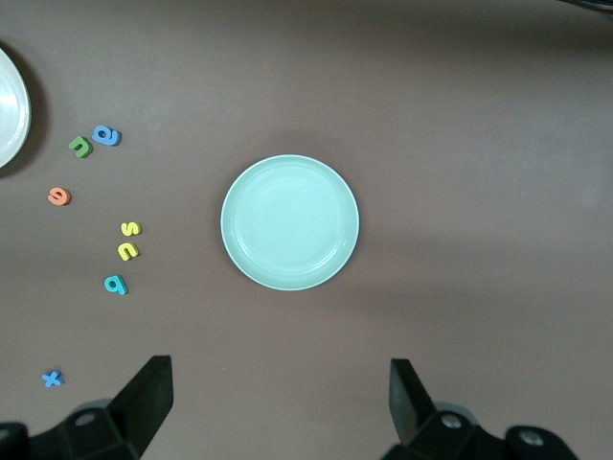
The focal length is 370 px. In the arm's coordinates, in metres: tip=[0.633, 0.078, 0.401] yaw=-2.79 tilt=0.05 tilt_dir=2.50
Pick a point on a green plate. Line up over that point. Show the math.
Green plate: pixel (290, 218)
Where the gripper would land: (292, 230)
Error right in the image ≈ -0.001 m
Error up in the image ≈ 0.020 m
Image right, in the arm's axes = (cos(yaw), sin(yaw)) = (cos(-2.79), sin(-2.79)) = (-0.939, -0.344)
Image up, in the arm's axes = (-sin(yaw), cos(yaw)) = (0.344, -0.939)
Move = error right × image right + error up × image up = -0.001 × (-0.939, -0.344) + 0.020 × (0.344, -0.939) = (0.008, -0.018) m
New position = tip + move = (0.633, 0.078) + (0.008, -0.018) = (0.641, 0.060) m
Distance to move = √(0.008² + (-0.018)²) = 0.01970 m
Lined up before moving (within 0.02 m)? 0.01970 < 0.02, so yes
